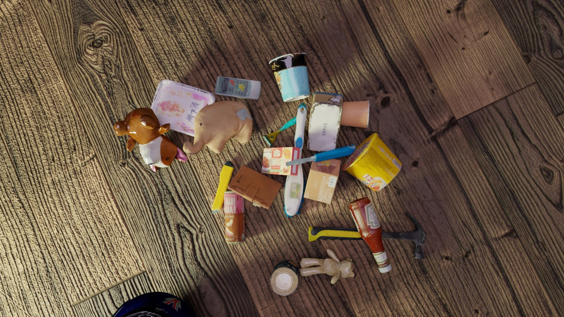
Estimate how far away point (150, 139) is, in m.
1.07
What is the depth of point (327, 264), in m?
1.09
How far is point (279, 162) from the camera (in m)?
1.10
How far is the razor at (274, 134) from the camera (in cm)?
117.6
